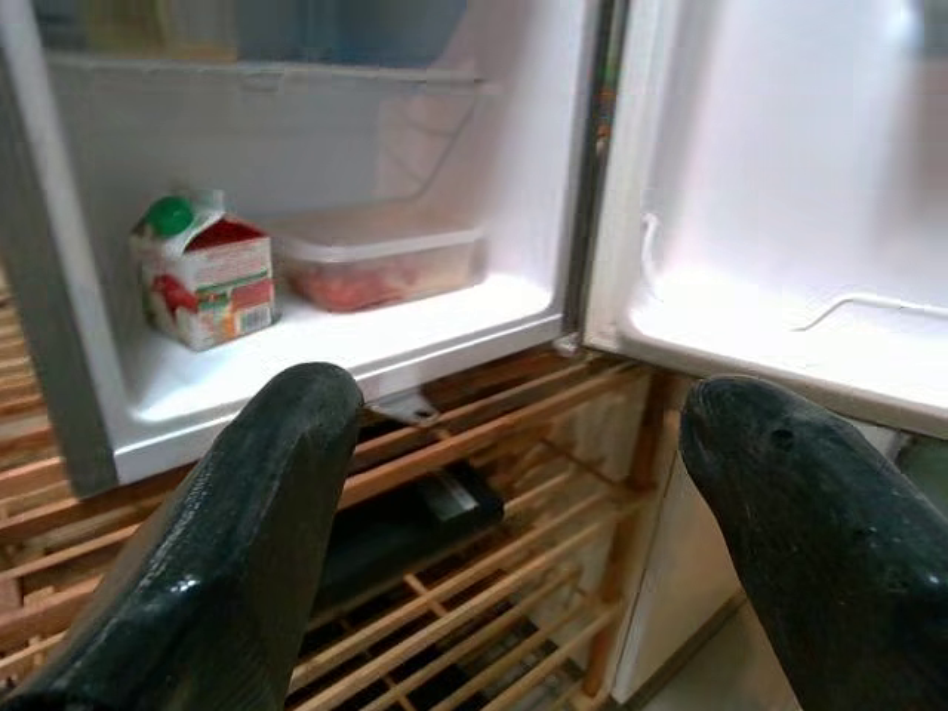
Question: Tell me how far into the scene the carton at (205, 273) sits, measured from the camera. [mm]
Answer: 414

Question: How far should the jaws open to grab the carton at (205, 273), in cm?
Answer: 9.5

